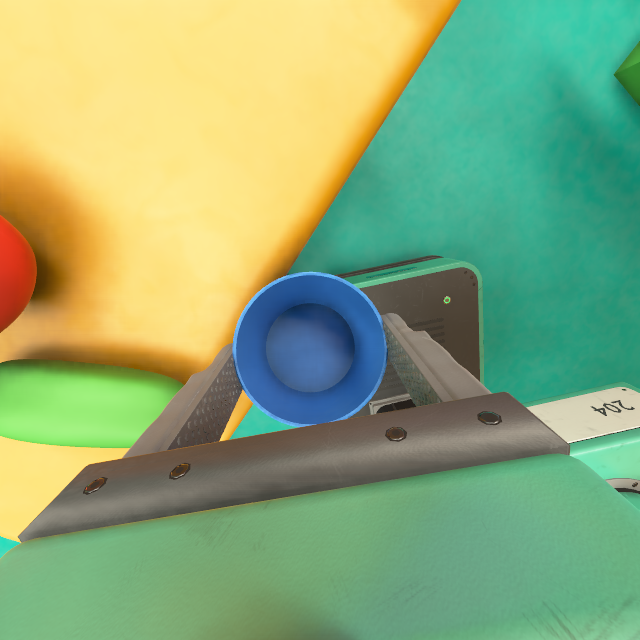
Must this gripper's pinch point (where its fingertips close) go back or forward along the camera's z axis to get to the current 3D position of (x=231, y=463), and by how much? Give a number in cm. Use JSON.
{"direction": "back", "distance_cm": 11.9}

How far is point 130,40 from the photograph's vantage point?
0.521 ft

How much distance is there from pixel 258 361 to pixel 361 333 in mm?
80

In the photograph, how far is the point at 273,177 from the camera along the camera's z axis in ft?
0.607

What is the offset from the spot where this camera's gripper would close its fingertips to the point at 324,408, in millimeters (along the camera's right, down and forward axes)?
(8, 42, 8)

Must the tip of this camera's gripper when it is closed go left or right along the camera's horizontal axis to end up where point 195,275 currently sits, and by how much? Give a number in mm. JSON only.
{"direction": "left", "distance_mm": 81}

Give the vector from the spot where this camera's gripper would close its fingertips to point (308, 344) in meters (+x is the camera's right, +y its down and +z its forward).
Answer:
(-0.005, 0.004, 0.063)

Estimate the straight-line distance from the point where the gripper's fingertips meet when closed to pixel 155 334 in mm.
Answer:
117

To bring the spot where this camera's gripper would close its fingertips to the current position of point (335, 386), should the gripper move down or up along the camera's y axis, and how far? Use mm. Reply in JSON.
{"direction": "down", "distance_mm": 39}

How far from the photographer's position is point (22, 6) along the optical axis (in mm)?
151

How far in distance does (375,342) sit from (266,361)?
0.098m

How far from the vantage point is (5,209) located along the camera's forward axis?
178 millimetres

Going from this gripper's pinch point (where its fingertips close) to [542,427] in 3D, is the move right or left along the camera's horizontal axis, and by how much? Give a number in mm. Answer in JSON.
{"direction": "right", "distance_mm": 50}

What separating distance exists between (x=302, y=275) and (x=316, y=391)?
11.4cm

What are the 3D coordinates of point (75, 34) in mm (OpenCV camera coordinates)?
(-132, -154, 156)

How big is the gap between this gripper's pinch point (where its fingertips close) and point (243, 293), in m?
0.064

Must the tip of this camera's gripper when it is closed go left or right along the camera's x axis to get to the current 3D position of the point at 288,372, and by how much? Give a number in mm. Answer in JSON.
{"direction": "left", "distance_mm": 22}

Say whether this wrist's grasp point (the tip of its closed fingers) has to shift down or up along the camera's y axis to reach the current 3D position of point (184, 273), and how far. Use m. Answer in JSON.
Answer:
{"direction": "up", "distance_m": 0.048}

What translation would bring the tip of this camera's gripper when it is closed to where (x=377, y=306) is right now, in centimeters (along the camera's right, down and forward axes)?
(15.8, -5.3, 58.8)

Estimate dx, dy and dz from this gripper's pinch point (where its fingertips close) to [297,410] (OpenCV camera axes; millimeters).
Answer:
(-10, 42, 3)
